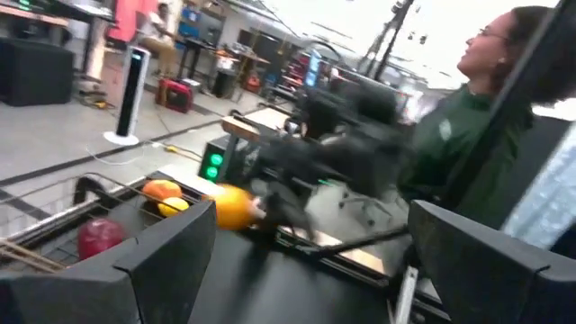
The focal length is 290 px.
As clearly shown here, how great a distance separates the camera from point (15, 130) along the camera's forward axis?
2388mm

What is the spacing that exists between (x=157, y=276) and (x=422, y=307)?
854mm

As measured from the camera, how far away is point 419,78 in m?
4.60

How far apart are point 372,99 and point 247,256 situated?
499 millimetres

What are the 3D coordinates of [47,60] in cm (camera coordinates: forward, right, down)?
(285.6, -240.2, -102.8)

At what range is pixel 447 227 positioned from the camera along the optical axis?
0.09 m

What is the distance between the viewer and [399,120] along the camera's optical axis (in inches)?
14.77

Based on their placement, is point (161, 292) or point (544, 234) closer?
point (161, 292)

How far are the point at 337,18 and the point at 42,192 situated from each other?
14.580 ft

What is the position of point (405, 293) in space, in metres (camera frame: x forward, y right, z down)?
(0.693, 0.277, 0.310)

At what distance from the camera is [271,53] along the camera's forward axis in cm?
511.9

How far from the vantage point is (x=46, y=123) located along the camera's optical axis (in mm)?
2677

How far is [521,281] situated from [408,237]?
29.08 inches

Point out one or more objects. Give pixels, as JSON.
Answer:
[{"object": "person", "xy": [486, 117]}]

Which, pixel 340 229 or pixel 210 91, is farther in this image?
pixel 210 91

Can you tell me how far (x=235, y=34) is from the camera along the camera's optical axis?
516.1cm

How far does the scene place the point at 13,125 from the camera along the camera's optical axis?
2.45 metres

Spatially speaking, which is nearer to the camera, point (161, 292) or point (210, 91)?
point (161, 292)
